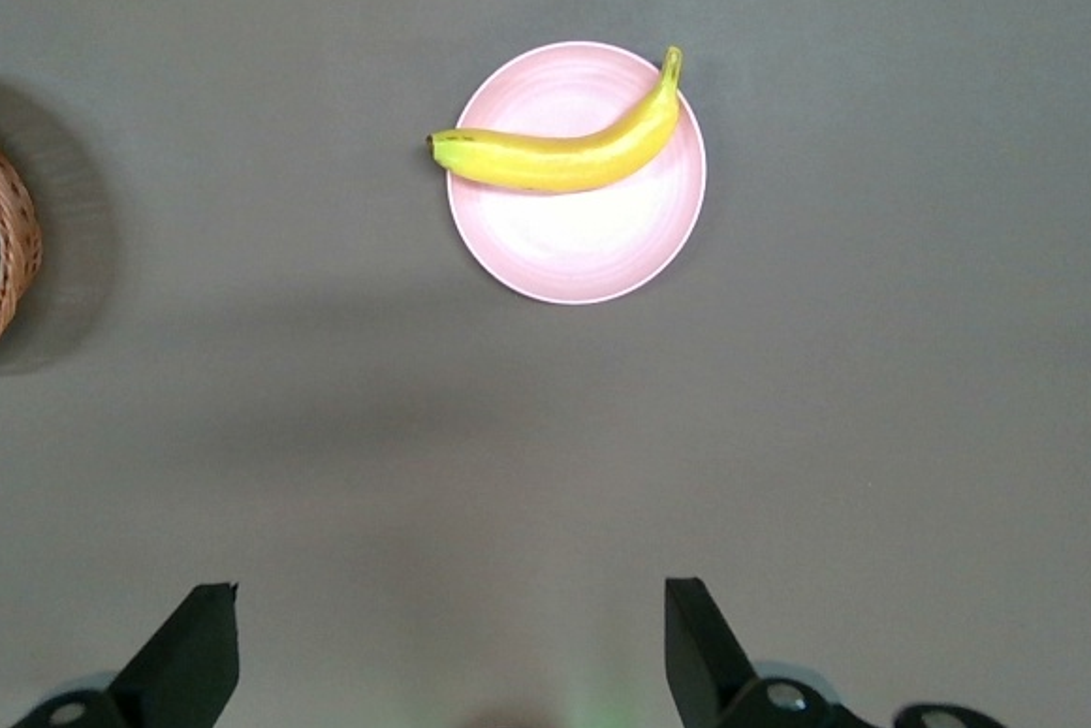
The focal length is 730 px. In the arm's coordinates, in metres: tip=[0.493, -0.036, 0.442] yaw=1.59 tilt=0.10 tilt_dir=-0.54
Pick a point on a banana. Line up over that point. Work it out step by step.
Banana: at (480, 155)
Where the gripper would land: (509, 292)
Gap right in the image ≈ -0.019 m
Gap up in the image ≈ 0.108 m
Image right, in the arm's axes = (cos(yaw), sin(yaw)) = (cos(1.59), sin(1.59)) = (-0.019, 1.000)
Image up, in the arm's axes = (-sin(yaw), cos(yaw)) = (-1.000, -0.019)
Move = gap right · image right + gap up · image up = -0.019 · (-0.019, 1.000) + 0.108 · (-1.000, -0.019) = (-0.108, -0.021) m
New position = tip + move = (0.493, -0.036) + (-0.108, -0.021) = (0.385, -0.057) m
Length of the move = √((-0.108)² + (-0.021)²) = 0.110 m
Lined up already (within 0.02 m)? 0.110 ≥ 0.02, so no
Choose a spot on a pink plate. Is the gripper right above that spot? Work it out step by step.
Pink plate: at (593, 245)
Where the gripper would land: (509, 292)
Gap right in the image ≈ 0.068 m
Gap up in the image ≈ 0.039 m
Image right, in the arm's axes = (cos(yaw), sin(yaw)) = (cos(1.59), sin(1.59)) = (-0.019, 1.000)
Image up, in the arm's axes = (-sin(yaw), cos(yaw)) = (-1.000, -0.019)
Move = gap right · image right + gap up · image up = 0.068 · (-0.019, 1.000) + 0.039 · (-1.000, -0.019) = (-0.040, 0.067) m
New position = tip + move = (0.493, -0.036) + (-0.040, 0.067) = (0.453, 0.031) m
Length of the move = √((-0.040)² + 0.067²) = 0.078 m
Lined up (within 0.02 m)? 0.078 ≥ 0.02, so no
